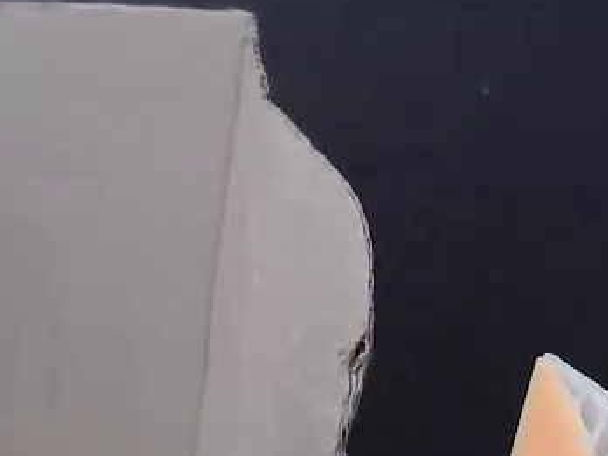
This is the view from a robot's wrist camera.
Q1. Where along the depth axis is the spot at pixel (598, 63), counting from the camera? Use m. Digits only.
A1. 0.313

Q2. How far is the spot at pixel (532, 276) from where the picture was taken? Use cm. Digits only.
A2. 29.7

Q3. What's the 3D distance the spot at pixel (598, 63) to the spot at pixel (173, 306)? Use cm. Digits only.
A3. 18.3

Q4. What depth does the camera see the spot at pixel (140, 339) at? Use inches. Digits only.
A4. 8.2

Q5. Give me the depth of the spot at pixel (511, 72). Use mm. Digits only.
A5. 318

